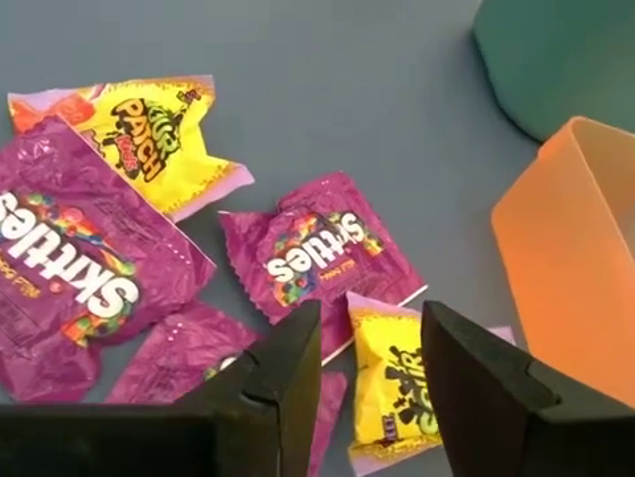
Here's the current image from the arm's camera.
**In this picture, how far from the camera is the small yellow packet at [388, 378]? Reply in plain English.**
Close to 0.150 m.

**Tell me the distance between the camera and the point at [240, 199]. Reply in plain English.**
It's roughly 0.190 m from the lens.

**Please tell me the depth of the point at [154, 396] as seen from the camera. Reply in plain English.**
It's about 0.138 m away.

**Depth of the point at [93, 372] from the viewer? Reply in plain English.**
It's about 0.135 m away.

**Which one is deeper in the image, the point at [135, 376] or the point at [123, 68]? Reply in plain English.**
Looks like the point at [123, 68].

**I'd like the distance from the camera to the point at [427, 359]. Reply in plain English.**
0.097 m or so.

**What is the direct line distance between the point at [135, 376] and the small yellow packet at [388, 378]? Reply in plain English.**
I get 0.084 m.

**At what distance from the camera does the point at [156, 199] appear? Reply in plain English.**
Somewhere near 0.161 m.

